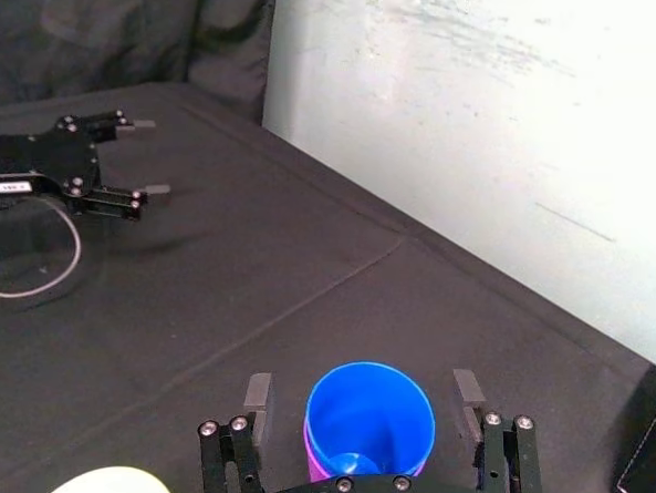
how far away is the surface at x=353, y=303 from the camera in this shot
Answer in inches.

Approximately 15.9 inches.

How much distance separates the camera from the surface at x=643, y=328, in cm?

The camera is 60.9 centimetres from the surface at x=643, y=328.

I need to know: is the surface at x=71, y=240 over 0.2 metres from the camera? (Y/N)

Y

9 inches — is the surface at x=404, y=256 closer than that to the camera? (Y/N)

N

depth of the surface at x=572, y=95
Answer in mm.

Around 581 millimetres.

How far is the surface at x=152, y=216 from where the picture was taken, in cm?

The depth is 48.0 centimetres.

